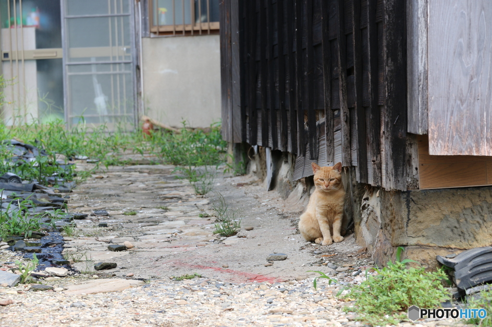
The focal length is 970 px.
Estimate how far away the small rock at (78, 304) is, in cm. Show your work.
Opposite edges: (70, 304), (85, 304)
Physical size ~ 8.5 cm
Size in pixels = 85 - 70 = 15 px
Depth = focal length * physical size / size in pixels = 970 * 8.5 / 15 = 549.7 cm
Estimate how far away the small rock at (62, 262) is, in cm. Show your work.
Opposite edges: (52, 262), (70, 262)
Physical size ~ 12.5 cm
Size in pixels = 70 - 52 = 18 px
Depth = focal length * physical size / size in pixels = 970 * 12.5 / 18 = 673.6 cm
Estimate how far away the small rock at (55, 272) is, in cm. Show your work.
Opposite edges: (45, 270), (68, 271)
Physical size ~ 15.3 cm
Size in pixels = sqrt((68 - 45)**2 + (271 - 270)**2) = 23 px
Depth = focal length * physical size / size in pixels = 970 * 15.3 / 23 = 645.3 cm
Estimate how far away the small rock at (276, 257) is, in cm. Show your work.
Opposite edges: (266, 257), (287, 256)
Physical size ~ 14.7 cm
Size in pixels = sqrt((287 - 266)**2 + (257 - 256)**2) = 21 px
Depth = focal length * physical size / size in pixels = 970 * 14.7 / 21 = 679.0 cm
